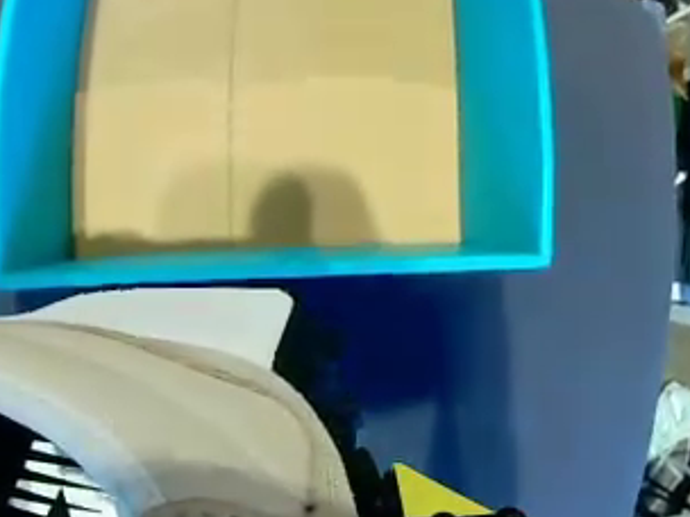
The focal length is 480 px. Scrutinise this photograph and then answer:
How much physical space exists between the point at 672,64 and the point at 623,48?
0.964 metres

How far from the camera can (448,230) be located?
437 mm

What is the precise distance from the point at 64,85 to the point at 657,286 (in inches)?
26.46

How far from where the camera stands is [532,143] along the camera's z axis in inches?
12.52

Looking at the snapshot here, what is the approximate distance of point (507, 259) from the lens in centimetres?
30.4

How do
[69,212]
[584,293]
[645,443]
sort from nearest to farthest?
1. [69,212]
2. [584,293]
3. [645,443]

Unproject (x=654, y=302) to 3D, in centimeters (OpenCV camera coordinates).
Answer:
(38.7, 4.9, 50.5)

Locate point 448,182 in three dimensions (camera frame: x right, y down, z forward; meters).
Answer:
(0.095, -0.071, 0.434)

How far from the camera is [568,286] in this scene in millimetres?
474

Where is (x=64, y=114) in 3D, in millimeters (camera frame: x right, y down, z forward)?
(-237, -126, 344)

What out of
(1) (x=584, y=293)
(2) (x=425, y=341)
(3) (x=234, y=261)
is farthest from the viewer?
(1) (x=584, y=293)

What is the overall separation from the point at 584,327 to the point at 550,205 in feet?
0.800

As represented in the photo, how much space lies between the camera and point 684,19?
1.410 meters

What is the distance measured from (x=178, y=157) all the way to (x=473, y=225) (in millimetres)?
263

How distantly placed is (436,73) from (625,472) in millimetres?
558

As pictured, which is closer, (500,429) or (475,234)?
(475,234)

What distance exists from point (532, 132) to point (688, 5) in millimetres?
1690

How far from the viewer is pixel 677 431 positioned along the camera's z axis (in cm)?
145.7

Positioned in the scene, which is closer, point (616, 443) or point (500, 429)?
point (500, 429)

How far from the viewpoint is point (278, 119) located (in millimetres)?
400

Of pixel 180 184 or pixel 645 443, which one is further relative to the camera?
pixel 645 443

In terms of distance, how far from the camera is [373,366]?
17.23 inches

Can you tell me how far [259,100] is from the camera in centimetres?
39.6
